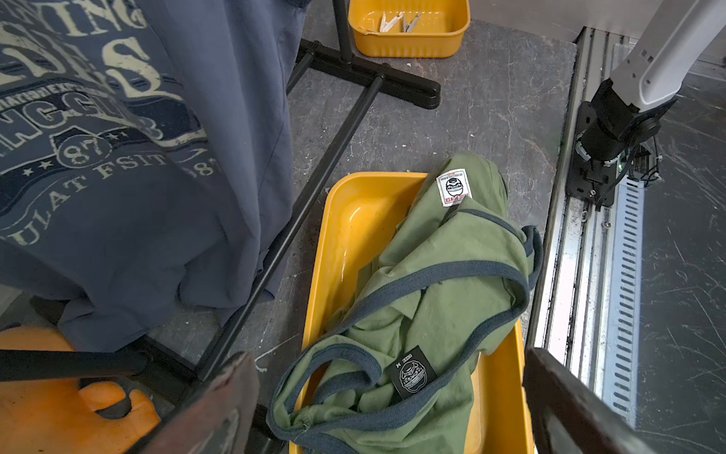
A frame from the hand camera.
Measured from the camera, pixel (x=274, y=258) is 0.465 meters away.
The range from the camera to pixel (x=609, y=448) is 0.061 meters.
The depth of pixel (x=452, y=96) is 0.582 meters.
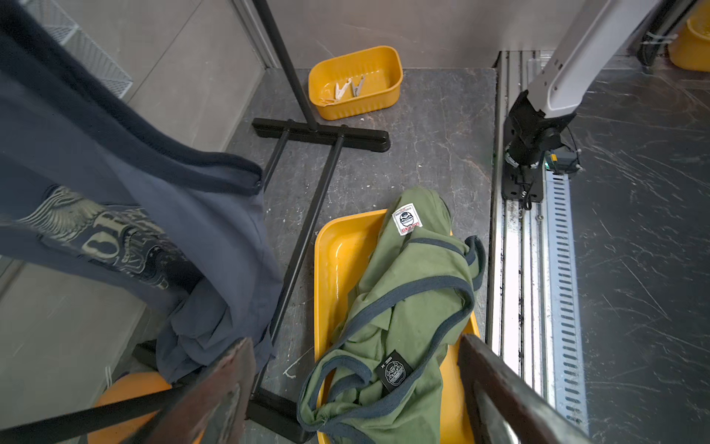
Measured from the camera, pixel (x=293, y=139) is 0.673 meters away.
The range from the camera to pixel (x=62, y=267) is 0.337 meters.
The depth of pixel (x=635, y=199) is 0.460 meters.
